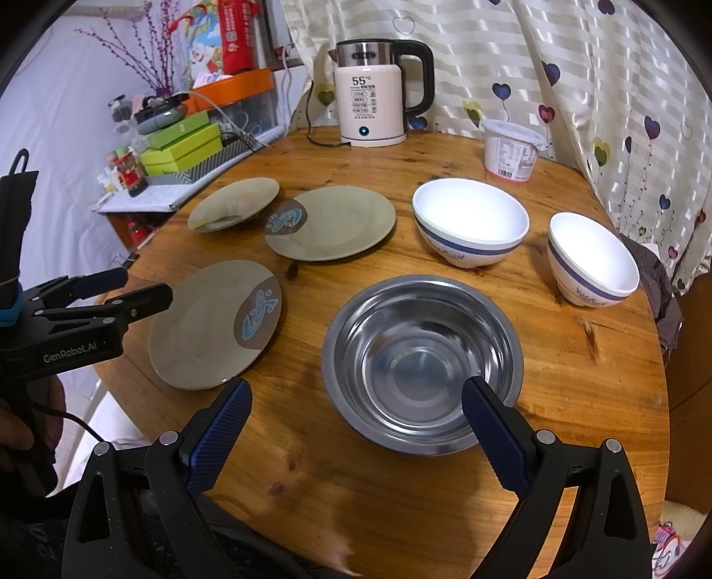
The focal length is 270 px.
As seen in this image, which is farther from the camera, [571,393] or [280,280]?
[280,280]

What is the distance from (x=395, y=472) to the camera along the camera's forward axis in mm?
151

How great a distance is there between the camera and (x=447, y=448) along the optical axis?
0.123 meters

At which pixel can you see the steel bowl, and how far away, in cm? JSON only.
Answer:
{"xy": [422, 355], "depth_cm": 20.1}

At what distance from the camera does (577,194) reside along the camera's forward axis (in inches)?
14.16

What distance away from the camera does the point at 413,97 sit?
1.573ft

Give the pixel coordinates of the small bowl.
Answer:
(591, 259)

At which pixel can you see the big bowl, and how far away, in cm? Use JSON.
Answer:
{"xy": [471, 220], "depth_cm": 25.5}

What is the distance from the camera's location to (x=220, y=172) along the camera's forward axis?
558mm

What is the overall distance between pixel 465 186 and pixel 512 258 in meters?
0.092

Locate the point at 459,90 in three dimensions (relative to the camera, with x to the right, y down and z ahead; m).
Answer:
(0.247, -0.504, 0.472)

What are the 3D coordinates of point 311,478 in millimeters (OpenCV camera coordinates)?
(-29, 116, 152)

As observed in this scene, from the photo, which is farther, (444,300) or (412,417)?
(444,300)

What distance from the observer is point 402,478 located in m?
0.148

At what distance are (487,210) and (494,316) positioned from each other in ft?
0.436

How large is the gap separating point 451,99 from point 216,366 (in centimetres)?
68.9

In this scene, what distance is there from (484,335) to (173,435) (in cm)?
19.0

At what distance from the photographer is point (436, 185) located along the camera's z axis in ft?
0.827

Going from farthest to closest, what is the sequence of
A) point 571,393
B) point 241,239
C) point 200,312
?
point 241,239
point 200,312
point 571,393

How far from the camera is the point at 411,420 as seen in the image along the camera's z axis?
0.558ft
